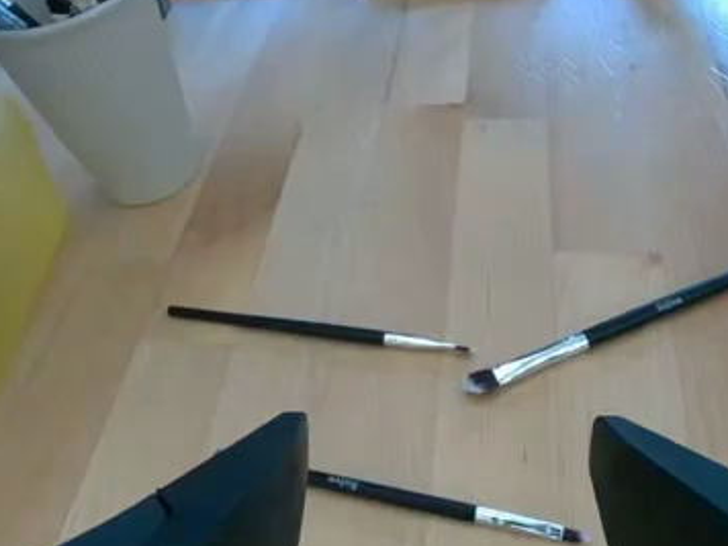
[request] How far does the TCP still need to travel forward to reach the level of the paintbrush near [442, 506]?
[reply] The along-axis distance from the fingertips to the paintbrush near [442, 506] works out to 0.104 m.
